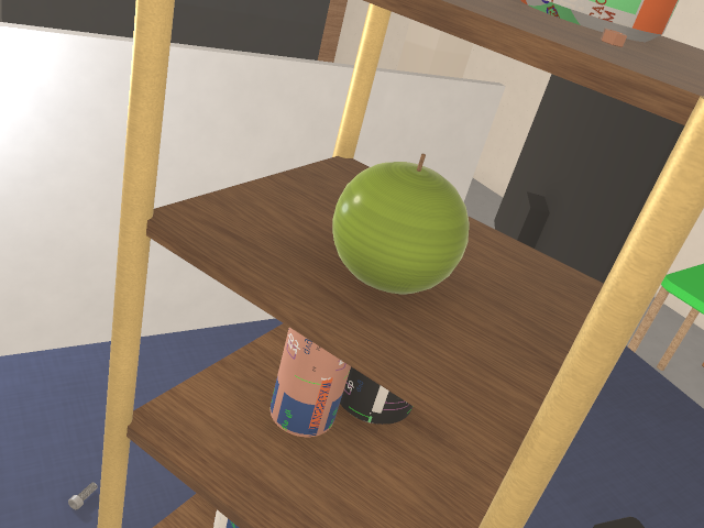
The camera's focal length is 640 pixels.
Query: If I'm looking through this camera, how far away is the bolt seen at 81,496? Say it as you would aloud.
Result: Sixty-two centimetres.
Query: If I'm looking through this camera, how far away is the point at 499,213? Say it as you would aloud.
Result: One hundred twelve centimetres.
Query: If I'm looking through this camera, how far away is the point at 29,361? Say it as you would aloud.
Result: Seventy-six centimetres.
Query: Need depth of the point at 90,406 from the camera. Say it as you would aloud.
Result: Seventy-three centimetres.
Query: Figure out whether the point at 273,344 or the point at 348,264 is nearer the camera.
Result: The point at 348,264.
Query: What's the z-distance of the point at 121,508 from the camera? Say it as you would aloud.
Result: Fifty-three centimetres.
Query: What depth does the camera see the point at 219,516 at? Say it as you would aloud.
Result: Fifty-nine centimetres.
Query: Next, the distance between the point at 273,344 and the bolt seen at 81,496. Say it as you would aloud.
Result: Twenty-three centimetres.
